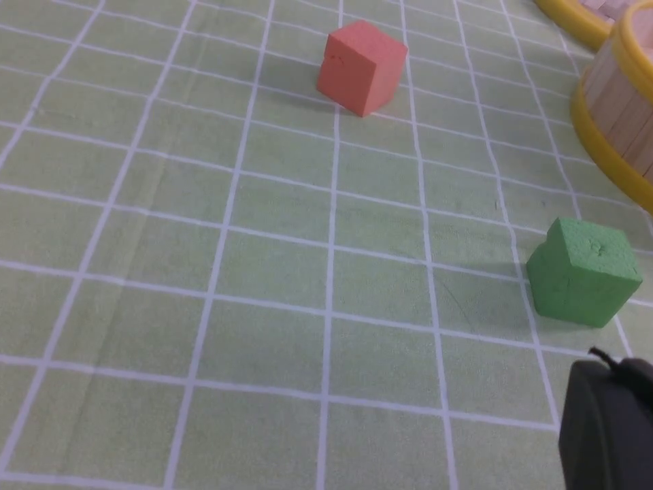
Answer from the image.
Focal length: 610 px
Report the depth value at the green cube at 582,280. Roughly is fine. Approximately 27 centimetres.
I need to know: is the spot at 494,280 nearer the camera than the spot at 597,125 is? Yep.
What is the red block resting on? The red block is on a green surface with a grid of pale lines.
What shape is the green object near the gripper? A cube.
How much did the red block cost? Can't tell from the photo.
